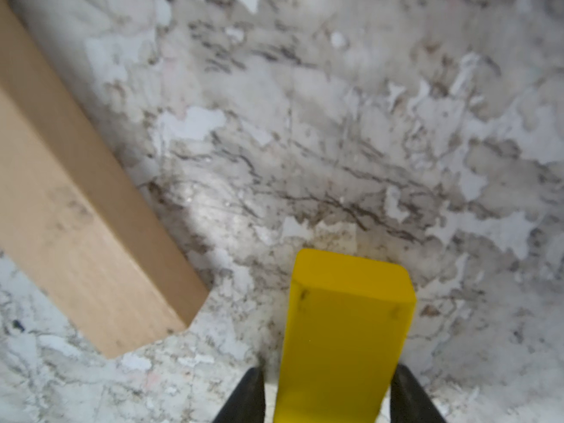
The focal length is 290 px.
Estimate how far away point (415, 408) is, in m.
0.076
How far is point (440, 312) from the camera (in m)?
0.086
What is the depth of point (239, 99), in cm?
6.6
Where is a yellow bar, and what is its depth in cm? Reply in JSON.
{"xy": [352, 295], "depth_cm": 6.8}
